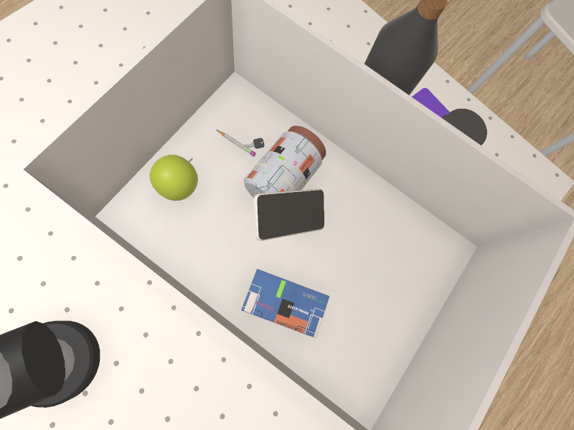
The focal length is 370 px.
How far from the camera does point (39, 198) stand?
2.109 ft

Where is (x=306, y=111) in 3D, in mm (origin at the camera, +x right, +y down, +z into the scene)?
(36, -194, 698)

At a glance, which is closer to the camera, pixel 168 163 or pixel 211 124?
pixel 168 163

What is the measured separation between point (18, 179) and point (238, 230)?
39.1 cm

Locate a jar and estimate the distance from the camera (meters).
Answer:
(287, 163), 0.611 meters

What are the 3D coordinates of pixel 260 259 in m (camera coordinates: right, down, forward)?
(-0.046, 0.077, 0.654)

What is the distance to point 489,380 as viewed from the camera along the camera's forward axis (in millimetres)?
435

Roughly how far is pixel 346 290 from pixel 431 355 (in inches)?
6.58

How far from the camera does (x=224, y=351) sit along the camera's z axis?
2.007ft

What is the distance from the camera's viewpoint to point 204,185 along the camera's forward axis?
2.222 feet

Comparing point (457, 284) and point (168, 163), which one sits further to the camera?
point (457, 284)

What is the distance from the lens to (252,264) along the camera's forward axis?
2.133 feet

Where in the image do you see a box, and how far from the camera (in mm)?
(285, 303), 567 mm

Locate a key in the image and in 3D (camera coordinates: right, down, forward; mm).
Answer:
(256, 143), at (-58, -135, 707)

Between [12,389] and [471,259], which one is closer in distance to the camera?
[12,389]

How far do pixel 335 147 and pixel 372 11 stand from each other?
35.0 cm

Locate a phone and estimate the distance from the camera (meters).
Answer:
[288,213], 0.608 meters

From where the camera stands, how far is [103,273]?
623mm

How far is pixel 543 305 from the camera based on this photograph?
4.615ft

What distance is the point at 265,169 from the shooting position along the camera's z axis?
23.96 inches

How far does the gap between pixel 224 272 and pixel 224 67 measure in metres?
0.38
